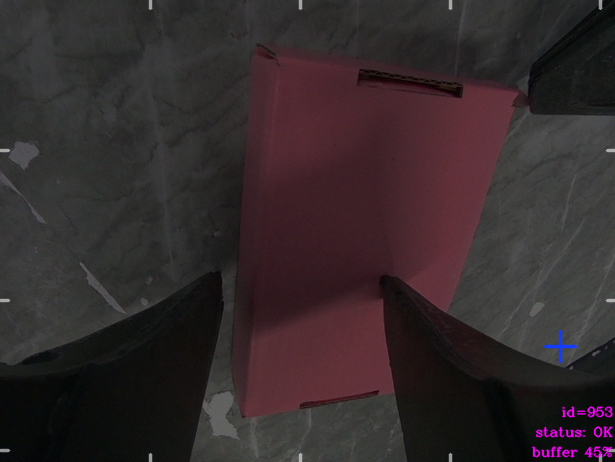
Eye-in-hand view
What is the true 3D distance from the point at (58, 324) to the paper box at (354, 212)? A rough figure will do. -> Somewhere around 11 centimetres.
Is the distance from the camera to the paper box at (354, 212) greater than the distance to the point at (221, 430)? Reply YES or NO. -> NO.
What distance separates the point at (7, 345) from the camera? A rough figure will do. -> Approximately 14 centimetres.
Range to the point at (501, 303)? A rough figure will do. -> Around 22 centimetres.
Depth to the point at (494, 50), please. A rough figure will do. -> Roughly 15 centimetres.
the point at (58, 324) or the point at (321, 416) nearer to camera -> That's the point at (58, 324).
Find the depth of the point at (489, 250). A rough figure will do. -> Its depth is about 19 centimetres.
